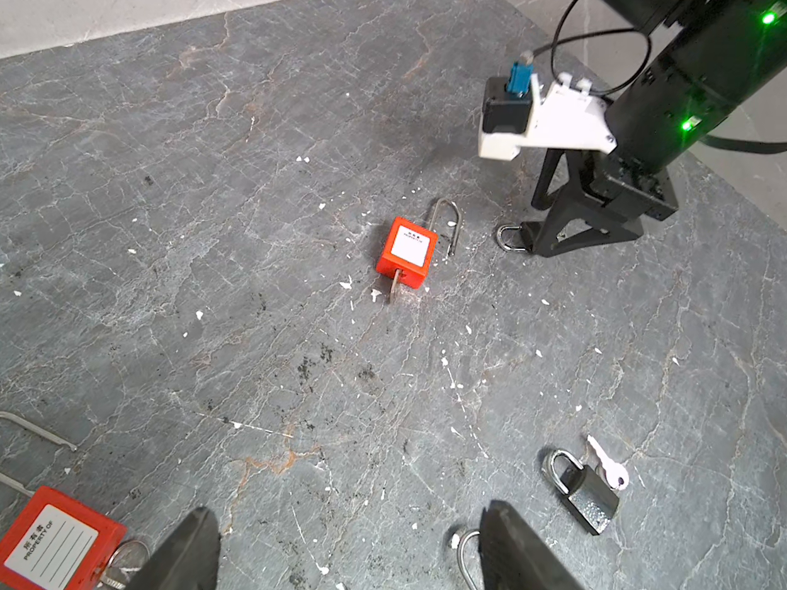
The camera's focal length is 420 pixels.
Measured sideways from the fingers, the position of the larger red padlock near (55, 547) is 14.1 centimeters left.
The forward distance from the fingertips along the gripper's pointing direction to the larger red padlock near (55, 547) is 7.2 centimeters.
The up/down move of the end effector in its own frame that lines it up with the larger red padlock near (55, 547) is 10.7 centimeters down.
